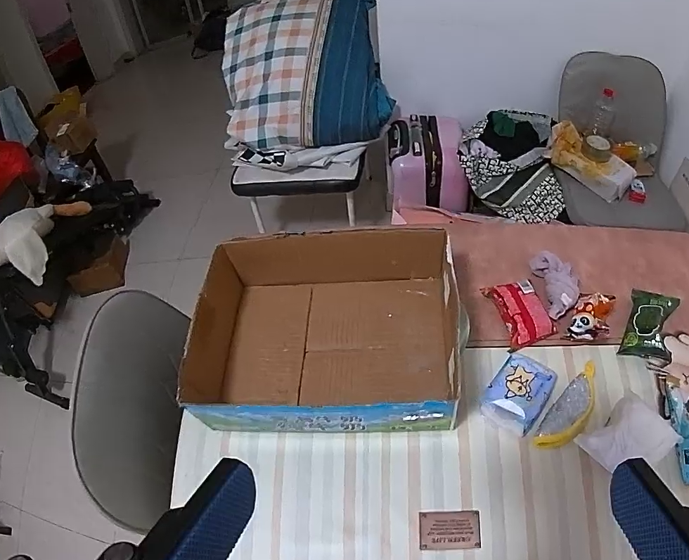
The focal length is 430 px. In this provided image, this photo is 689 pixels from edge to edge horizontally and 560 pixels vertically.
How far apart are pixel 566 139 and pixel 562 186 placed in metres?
0.16

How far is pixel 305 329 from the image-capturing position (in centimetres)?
64.1

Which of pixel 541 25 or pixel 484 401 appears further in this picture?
pixel 541 25

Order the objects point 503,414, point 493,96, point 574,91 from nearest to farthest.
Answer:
1. point 503,414
2. point 574,91
3. point 493,96

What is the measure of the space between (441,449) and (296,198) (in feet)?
5.19

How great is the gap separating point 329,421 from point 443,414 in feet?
0.44

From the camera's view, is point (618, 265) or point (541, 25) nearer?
point (618, 265)

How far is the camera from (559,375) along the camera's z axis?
1.758ft

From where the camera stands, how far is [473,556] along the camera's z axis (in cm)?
41.8

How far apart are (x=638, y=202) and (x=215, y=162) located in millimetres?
2005

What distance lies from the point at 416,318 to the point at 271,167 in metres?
0.91

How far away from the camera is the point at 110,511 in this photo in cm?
45.0

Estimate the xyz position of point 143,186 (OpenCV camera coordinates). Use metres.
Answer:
(-1.165, -0.554, 2.251)

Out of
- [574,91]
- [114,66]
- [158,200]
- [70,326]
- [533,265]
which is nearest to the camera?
[533,265]

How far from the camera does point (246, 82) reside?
4.182ft

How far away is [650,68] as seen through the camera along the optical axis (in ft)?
3.32

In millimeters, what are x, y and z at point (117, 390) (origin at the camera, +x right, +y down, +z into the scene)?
(-341, 145, 556)

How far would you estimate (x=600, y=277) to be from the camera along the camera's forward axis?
0.62 meters

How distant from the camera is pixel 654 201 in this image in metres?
1.08

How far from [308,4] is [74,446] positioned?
1358mm

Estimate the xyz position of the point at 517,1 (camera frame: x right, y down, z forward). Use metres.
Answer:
(0.448, -0.839, 1.002)

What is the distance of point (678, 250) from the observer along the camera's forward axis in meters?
0.63

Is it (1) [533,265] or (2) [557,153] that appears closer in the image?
(1) [533,265]
